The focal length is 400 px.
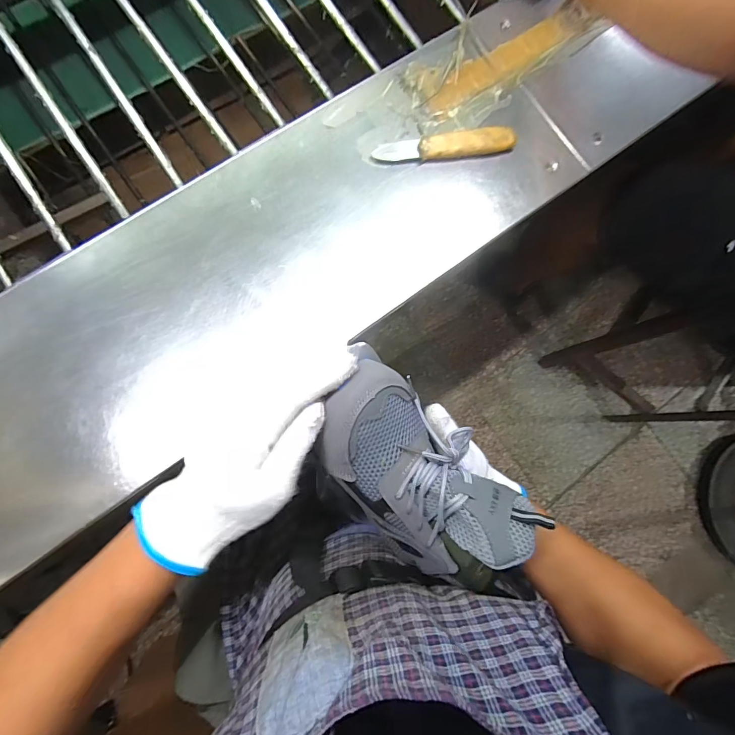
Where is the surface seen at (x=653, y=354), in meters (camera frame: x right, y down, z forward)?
(0.928, -0.043, 1.286)

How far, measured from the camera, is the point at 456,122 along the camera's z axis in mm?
459

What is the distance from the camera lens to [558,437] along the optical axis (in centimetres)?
116.7

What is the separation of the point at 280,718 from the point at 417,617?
0.109m

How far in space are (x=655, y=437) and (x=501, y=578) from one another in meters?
1.082

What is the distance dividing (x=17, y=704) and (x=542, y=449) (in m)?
1.174

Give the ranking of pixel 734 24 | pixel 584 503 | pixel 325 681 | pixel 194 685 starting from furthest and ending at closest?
1. pixel 584 503
2. pixel 194 685
3. pixel 734 24
4. pixel 325 681

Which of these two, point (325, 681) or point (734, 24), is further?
point (734, 24)

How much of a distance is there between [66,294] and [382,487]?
1.188 ft

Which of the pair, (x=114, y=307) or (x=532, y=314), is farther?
(x=532, y=314)

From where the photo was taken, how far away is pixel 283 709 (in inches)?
9.58

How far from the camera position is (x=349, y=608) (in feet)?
1.065

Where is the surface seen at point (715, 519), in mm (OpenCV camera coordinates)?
(1042, 455, 1186)

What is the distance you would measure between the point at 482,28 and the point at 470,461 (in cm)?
50.8

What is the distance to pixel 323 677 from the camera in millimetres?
251

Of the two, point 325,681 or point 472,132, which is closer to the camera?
point 325,681

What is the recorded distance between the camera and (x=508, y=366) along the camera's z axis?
1186mm

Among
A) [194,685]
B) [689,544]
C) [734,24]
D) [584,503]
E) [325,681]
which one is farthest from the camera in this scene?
[689,544]

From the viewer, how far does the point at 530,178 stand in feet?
1.507

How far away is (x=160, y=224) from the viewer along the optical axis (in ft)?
1.365

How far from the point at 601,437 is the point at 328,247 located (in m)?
1.128

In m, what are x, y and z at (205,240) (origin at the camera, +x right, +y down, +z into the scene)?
(-0.169, -0.133, 0.415)

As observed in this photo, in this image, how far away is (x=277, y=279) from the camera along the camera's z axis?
1.366 feet
